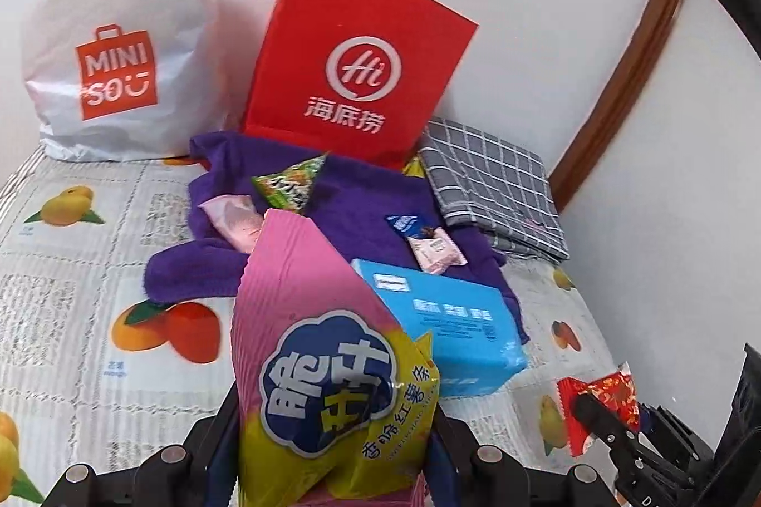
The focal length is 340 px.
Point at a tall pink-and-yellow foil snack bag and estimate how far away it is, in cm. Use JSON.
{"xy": [337, 390], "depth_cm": 7.9}
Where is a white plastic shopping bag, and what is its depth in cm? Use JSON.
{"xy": [121, 58], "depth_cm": 22.6}
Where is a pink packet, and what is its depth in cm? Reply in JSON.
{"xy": [235, 219], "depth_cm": 27.0}
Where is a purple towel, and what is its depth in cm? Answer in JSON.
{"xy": [353, 194], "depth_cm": 41.4}
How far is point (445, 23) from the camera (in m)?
0.279
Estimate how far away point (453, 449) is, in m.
0.078
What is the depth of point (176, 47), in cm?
23.4
